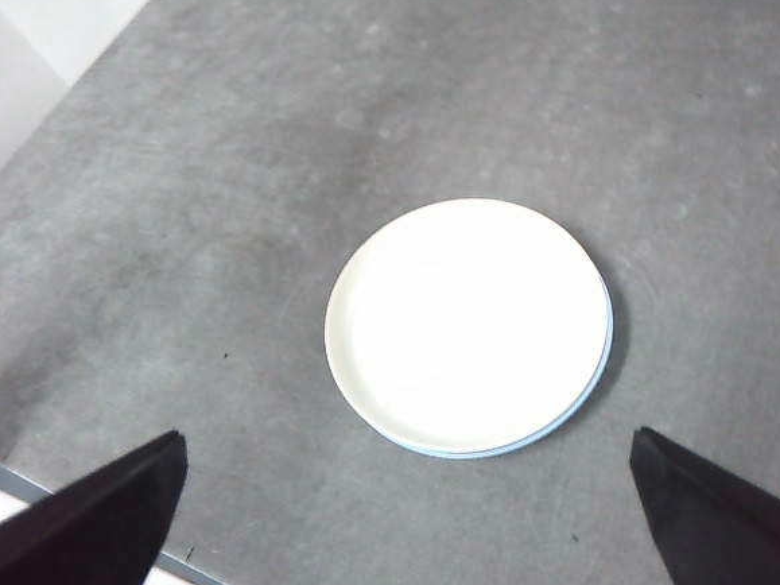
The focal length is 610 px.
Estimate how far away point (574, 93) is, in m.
0.562
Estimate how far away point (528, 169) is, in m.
0.532
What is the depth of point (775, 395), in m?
0.381
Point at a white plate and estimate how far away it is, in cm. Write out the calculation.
Location: (470, 314)
Edges: (371, 425), (565, 230)
Apparent size = sqrt((565 - 371)^2 + (425 - 230)^2) = 275 px
Physical size: about 20.2 cm
Distance from the camera = focal length * physical size / apparent size = 610 * 20.2 / 275 = 44.8 cm
